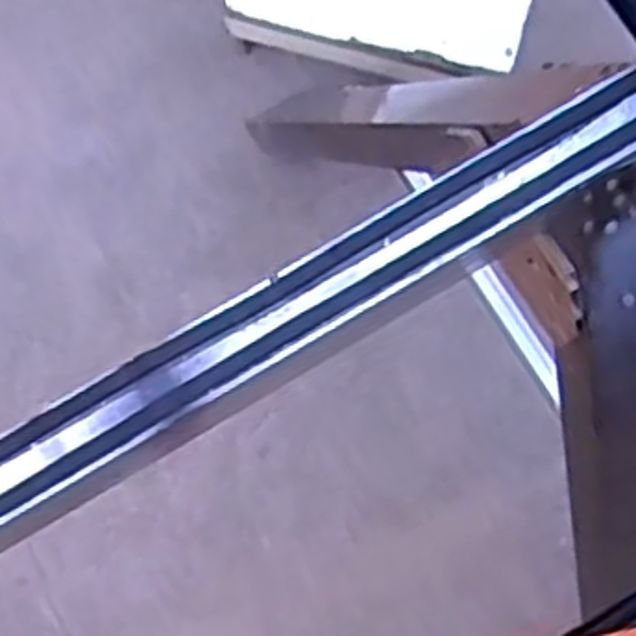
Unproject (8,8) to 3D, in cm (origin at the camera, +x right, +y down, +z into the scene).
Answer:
(-46.3, -46.2, 155.8)

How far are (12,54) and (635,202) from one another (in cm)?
112.1

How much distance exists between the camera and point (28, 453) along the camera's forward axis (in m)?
0.58

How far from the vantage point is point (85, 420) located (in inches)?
22.75

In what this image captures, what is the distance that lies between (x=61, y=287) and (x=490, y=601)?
28.28 inches

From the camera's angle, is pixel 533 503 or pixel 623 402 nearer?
pixel 623 402

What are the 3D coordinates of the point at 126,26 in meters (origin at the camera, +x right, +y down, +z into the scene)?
(-0.286, -0.433, 1.564)

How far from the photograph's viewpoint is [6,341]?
140.7 centimetres

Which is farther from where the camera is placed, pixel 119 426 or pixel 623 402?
pixel 623 402

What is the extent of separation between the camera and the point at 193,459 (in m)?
1.37

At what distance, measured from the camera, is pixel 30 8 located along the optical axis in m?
1.56

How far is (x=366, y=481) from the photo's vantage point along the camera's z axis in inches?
55.88

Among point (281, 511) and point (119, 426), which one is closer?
point (119, 426)

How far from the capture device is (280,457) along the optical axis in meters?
1.40

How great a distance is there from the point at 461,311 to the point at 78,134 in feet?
1.98

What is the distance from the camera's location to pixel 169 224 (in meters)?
1.48

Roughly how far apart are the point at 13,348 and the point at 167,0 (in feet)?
1.87

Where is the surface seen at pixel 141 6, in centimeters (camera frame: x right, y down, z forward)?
(-26.4, -46.4, 157.1)

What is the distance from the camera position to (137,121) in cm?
152.0

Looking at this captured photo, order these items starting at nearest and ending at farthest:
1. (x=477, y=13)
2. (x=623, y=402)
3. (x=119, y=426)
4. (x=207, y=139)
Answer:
(x=119, y=426)
(x=623, y=402)
(x=477, y=13)
(x=207, y=139)

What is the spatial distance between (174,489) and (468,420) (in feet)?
1.32

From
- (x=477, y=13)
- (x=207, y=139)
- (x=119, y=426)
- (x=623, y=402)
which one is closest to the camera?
(x=119, y=426)

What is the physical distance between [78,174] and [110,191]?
0.05 meters
